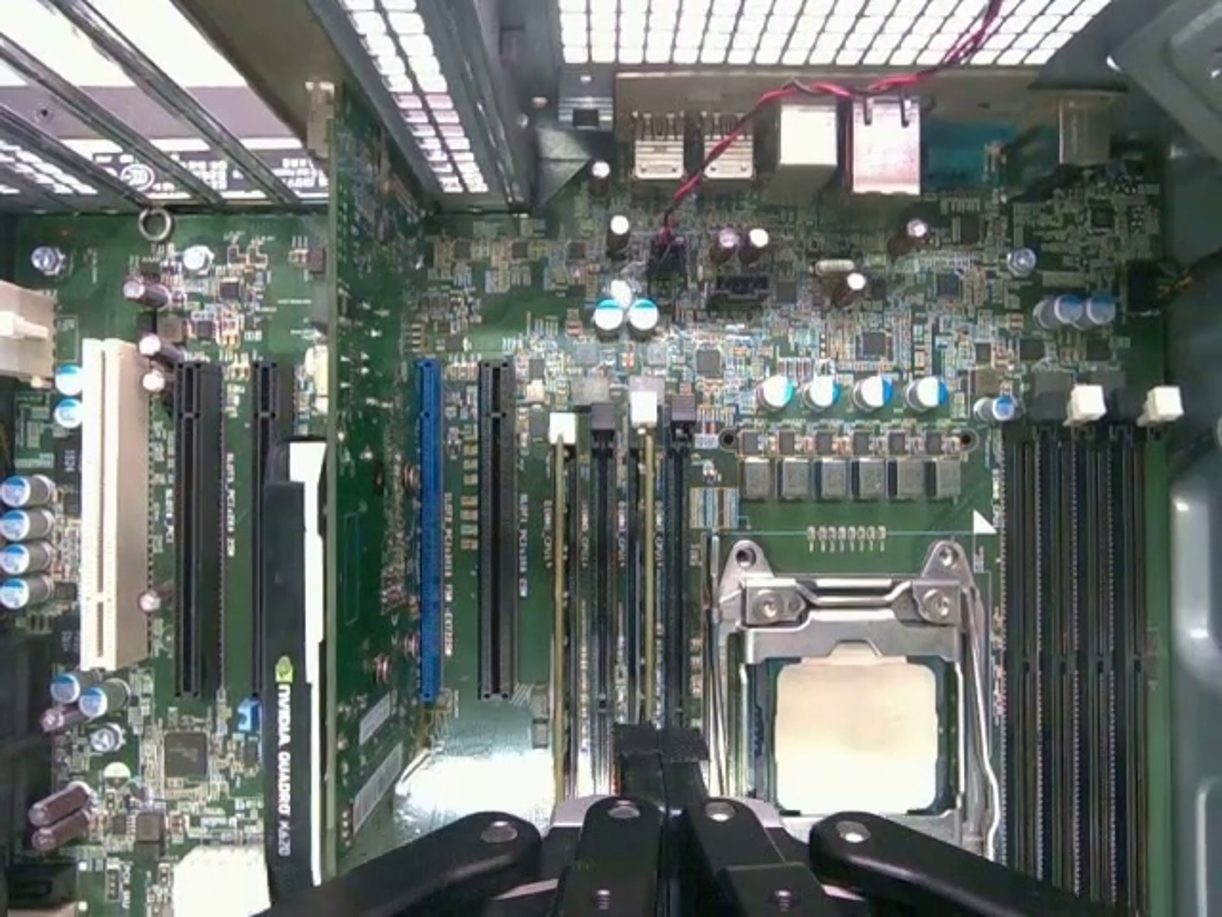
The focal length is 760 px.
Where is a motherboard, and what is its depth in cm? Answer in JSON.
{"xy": [760, 476], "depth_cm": 20.3}
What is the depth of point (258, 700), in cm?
19.6
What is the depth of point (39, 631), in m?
0.203
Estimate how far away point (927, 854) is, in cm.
10.2
